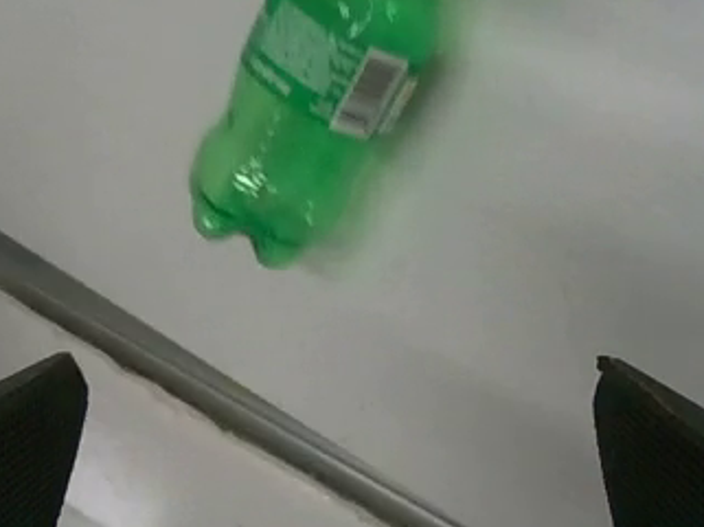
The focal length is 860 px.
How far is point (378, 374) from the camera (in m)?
0.375
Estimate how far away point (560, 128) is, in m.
0.313
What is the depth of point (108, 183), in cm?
41.4
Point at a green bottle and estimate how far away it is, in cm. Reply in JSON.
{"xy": [341, 45], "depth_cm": 28.0}
